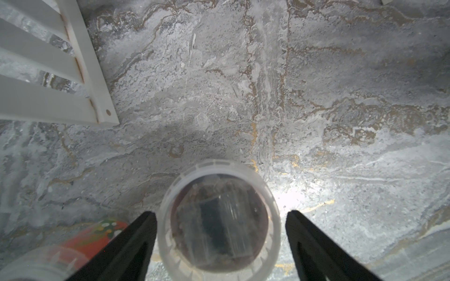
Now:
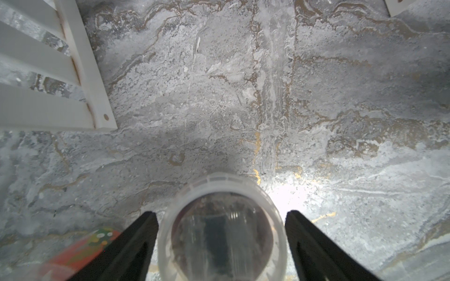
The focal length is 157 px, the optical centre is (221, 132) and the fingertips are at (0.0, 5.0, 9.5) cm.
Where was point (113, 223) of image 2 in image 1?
[117, 214]
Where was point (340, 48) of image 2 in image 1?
[333, 38]
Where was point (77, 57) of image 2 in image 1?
[80, 56]
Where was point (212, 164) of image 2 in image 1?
[211, 156]
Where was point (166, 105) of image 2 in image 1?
[165, 100]
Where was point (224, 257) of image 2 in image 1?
[222, 237]
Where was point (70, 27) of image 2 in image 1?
[73, 29]
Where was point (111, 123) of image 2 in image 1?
[113, 118]
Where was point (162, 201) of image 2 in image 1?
[163, 193]
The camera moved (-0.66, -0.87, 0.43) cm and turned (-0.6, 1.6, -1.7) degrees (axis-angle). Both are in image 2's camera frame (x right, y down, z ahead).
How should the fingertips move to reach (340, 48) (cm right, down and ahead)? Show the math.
Same point in image 1: (333, 38)
Lens distortion: small
Without the rotation = (333, 38) rotated by (0.6, -1.6, 1.7) degrees = (330, 41)
Disparity in x = 330 - 340 = -10 px
Pixels from centre = 330 - 221 = 109 px
Depth = (focal length * move right - pixels from centre * move ahead) / disparity = (157 * (-0.66) - 109 * 0.43) / (-10) = (-103.62 - 46.87) / (-10) = -150.49 / (-10) = 15.0 cm
Right of the camera: about 11.3 cm
Down from the camera: about -7.5 cm
Offset = (right, down, depth) - fingertips = (11.3, -7.5, 15.0) - (0.0, 5.0, 9.5) = (11.3, -12.5, 5.5) cm
Between the fingers? no
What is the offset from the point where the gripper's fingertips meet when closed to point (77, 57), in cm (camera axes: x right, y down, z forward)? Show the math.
Same point in image 1: (80, 56)
Lens distortion: small
Without the rotation = (80, 56) rotated by (0.6, -1.6, 1.7) degrees = (74, 48)
Disparity in y = 48 - 57 = -9 px, too small to triangulate
Depth: about 12.1 cm
Right of the camera: about -11.1 cm
Down from the camera: about -5.4 cm
Offset = (right, down, depth) - fingertips = (-11.1, -5.4, 12.1) - (0.0, 5.0, 9.5) = (-11.1, -10.4, 2.6) cm
Between the fingers? no
